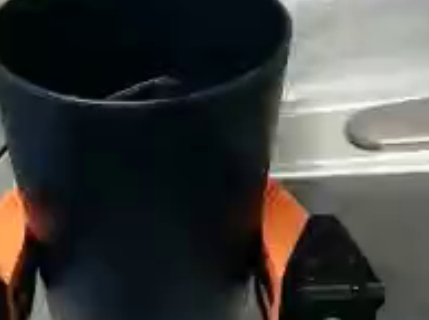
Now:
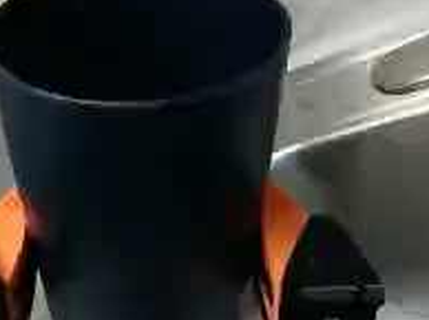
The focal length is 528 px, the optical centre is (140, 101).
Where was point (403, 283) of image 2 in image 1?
out of view
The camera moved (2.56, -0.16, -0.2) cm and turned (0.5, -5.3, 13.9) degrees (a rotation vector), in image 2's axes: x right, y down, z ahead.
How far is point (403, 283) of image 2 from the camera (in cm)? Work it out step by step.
In image 1: out of view, so can't triangulate
Estimated depth: about 46.2 cm
